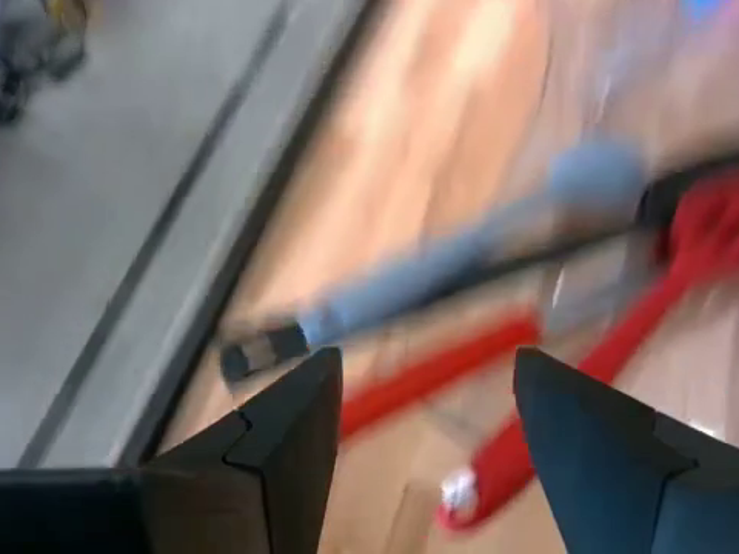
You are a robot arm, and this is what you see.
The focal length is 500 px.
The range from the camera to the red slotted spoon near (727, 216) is 0.270 m.
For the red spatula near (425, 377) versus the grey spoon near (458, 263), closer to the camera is the red spatula.
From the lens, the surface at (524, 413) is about 0.099 m away.
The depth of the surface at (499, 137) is 0.388 m.
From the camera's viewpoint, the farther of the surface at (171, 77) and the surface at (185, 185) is the surface at (171, 77).
